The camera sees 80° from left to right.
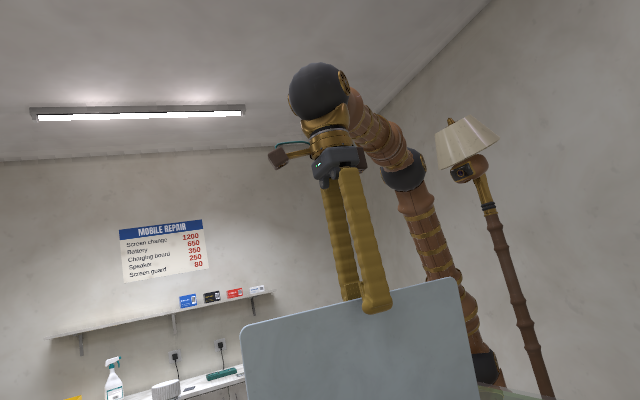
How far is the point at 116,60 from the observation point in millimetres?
1957

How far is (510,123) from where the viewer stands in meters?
2.096

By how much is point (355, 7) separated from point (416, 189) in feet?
4.221

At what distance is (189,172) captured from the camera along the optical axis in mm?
3171

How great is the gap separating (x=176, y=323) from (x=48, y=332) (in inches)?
31.37

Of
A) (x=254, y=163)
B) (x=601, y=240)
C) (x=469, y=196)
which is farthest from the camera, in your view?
(x=254, y=163)

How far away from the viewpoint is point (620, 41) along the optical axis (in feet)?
5.168

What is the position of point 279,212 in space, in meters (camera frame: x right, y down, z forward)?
(-0.353, 0.109, 3.347)

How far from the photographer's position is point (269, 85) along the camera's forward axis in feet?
8.184

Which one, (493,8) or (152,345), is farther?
(152,345)

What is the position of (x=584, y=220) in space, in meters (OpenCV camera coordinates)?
(1.233, 0.096, 1.789)

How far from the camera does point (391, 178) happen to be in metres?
1.058

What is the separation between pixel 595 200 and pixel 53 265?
10.701ft

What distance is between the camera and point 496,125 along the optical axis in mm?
2182

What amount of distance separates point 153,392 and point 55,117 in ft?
7.622

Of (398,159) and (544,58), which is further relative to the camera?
(544,58)

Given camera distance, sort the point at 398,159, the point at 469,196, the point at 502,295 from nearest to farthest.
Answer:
1. the point at 398,159
2. the point at 502,295
3. the point at 469,196

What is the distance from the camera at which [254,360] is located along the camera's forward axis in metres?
0.484

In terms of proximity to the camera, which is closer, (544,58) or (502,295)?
(544,58)

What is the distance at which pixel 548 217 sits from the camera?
76.89 inches

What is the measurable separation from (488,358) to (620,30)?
4.692 ft

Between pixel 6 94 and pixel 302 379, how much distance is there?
7.807 feet

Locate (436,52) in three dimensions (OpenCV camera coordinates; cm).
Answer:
(76.9, -97.3, 253.2)
